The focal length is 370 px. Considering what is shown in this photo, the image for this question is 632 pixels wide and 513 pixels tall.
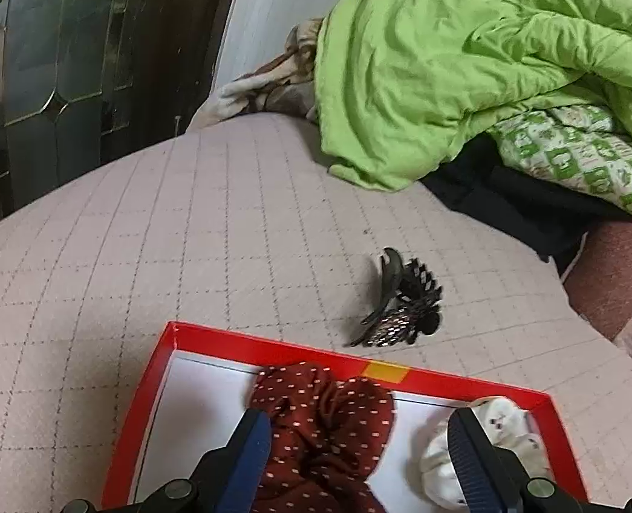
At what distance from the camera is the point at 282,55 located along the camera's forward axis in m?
0.519

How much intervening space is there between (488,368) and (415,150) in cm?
26.0

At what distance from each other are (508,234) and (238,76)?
0.763 m

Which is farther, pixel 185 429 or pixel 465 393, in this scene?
pixel 465 393

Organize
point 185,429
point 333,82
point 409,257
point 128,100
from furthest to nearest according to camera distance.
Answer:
point 128,100 → point 333,82 → point 409,257 → point 185,429

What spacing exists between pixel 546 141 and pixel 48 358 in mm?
560

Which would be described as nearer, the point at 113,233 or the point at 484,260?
the point at 113,233

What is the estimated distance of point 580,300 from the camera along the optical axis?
0.430 m

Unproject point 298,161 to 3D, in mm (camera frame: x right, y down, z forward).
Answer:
(-23, -114, 438)

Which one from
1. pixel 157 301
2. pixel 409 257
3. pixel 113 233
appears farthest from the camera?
pixel 409 257

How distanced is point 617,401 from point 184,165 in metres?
0.545

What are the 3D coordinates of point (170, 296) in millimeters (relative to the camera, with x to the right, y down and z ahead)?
(-101, 24, 241)

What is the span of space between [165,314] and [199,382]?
2.44 inches

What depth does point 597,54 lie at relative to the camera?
339 mm

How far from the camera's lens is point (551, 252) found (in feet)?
1.537

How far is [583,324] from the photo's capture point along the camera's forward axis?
1.293 feet

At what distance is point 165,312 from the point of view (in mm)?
229

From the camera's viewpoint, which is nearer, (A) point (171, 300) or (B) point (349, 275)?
(A) point (171, 300)

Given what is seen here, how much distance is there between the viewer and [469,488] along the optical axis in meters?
0.074

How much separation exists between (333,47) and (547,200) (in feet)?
1.176

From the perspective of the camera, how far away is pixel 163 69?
707mm

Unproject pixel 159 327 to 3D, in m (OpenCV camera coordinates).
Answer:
(-0.100, 0.041, 0.218)

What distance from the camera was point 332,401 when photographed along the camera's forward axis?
0.547 ft
